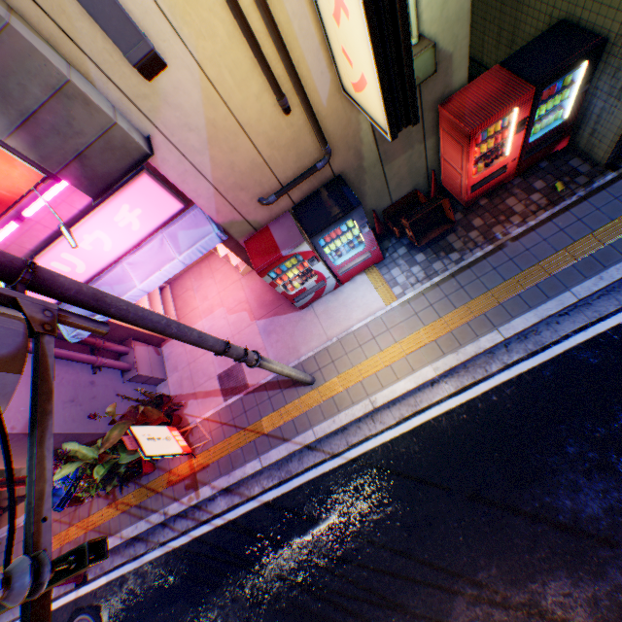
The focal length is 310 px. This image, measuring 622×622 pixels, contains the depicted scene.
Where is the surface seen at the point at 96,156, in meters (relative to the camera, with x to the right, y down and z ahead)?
(-2.56, -1.84, 3.72)

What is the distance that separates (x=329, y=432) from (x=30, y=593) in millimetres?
5823

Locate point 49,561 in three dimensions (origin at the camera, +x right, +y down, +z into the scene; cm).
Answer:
(-97, 93, 115)

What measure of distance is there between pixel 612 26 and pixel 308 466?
8965 millimetres

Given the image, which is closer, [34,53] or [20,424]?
[34,53]

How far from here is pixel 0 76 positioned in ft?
9.50

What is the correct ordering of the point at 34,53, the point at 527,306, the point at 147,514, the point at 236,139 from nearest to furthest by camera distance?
1. the point at 34,53
2. the point at 236,139
3. the point at 527,306
4. the point at 147,514

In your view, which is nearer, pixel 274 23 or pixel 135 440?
pixel 274 23

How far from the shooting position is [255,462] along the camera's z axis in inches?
268

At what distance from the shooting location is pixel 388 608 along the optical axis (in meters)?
5.25

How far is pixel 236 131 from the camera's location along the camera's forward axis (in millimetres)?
4570

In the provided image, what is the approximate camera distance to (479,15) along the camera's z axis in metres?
6.67

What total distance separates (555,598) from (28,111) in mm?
9069

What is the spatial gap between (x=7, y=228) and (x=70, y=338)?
245 cm

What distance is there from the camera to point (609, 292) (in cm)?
551

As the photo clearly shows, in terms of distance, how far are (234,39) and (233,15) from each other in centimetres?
32

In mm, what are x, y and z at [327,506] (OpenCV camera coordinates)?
(317, 3867, 6141)

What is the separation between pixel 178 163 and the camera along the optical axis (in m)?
4.61

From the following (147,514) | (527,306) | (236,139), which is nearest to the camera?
(236,139)

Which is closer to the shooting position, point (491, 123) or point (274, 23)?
point (274, 23)

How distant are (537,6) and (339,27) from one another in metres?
4.88

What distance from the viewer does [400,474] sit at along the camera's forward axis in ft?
19.1

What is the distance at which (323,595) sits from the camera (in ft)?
18.6
